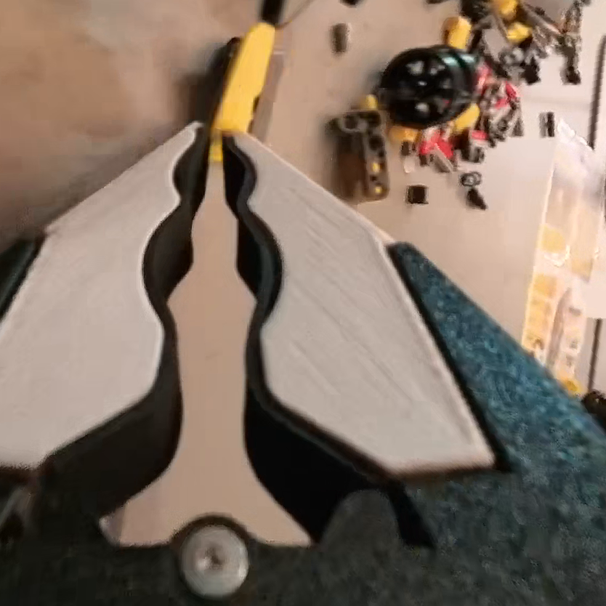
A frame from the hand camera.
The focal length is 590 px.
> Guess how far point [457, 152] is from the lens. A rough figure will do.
~27 cm
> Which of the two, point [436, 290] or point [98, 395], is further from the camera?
Point [436, 290]
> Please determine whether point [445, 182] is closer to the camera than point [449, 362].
No
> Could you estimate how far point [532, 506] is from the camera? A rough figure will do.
~7 cm
